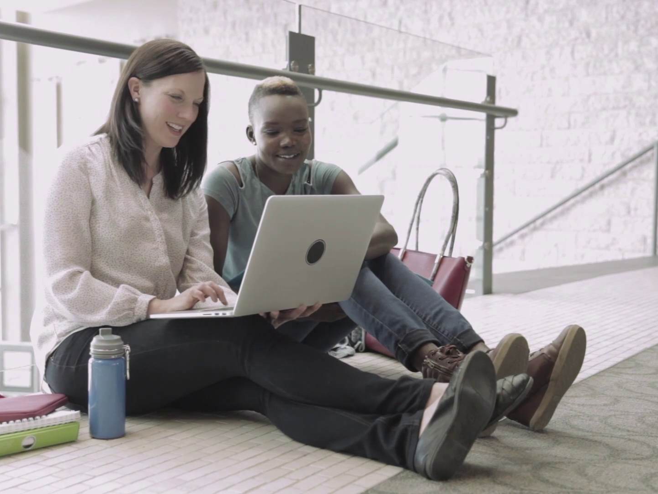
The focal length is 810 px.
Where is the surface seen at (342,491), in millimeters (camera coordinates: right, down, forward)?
(20, 369, 1237)

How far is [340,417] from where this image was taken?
4.57 feet

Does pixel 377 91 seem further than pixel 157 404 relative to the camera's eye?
Yes

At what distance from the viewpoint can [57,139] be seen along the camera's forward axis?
67.4 inches

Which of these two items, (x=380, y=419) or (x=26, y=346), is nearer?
(x=380, y=419)

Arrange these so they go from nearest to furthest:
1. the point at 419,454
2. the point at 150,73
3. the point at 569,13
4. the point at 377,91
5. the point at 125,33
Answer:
the point at 419,454
the point at 150,73
the point at 125,33
the point at 377,91
the point at 569,13

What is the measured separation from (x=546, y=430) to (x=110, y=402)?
2.74ft

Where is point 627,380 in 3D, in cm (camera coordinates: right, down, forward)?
(74, 33, 207)

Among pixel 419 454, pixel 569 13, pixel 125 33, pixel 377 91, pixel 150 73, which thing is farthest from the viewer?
pixel 569 13

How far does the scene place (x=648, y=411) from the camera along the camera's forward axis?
1763 mm

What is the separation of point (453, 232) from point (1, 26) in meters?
1.33

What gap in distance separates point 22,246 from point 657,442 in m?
1.30

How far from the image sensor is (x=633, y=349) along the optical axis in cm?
248

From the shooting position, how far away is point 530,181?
260 inches

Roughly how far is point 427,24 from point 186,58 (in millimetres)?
5688

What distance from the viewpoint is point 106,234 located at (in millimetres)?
1518

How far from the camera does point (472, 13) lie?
670cm

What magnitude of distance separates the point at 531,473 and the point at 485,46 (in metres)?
5.80

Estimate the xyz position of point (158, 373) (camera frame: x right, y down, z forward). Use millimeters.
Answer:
(-313, 232, 1485)

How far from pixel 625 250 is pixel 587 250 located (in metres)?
0.29

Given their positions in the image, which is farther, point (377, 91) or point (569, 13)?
point (569, 13)

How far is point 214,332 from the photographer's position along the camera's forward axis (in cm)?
147

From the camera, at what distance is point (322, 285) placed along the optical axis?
5.14 feet
